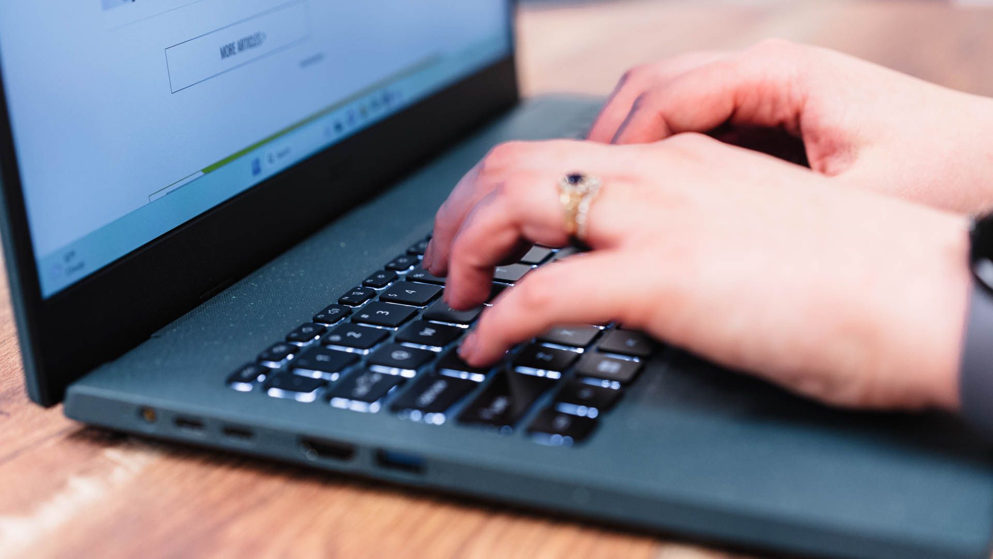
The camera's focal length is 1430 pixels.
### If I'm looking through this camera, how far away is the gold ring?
I'd estimate 44.8 centimeters.

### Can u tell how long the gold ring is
I make the gold ring about 2.0 centimeters.

